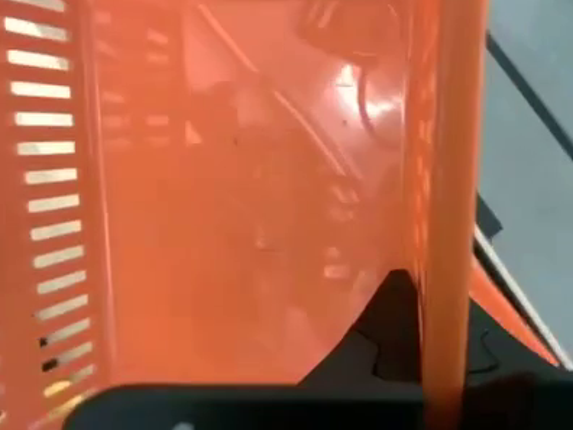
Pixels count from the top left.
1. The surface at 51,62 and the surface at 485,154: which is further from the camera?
the surface at 485,154
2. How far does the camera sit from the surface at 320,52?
roughly 0.159 m
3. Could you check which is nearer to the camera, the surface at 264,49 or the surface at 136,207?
the surface at 264,49
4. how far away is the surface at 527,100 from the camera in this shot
roughly 1.790 m
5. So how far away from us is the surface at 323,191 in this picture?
roughly 0.165 m
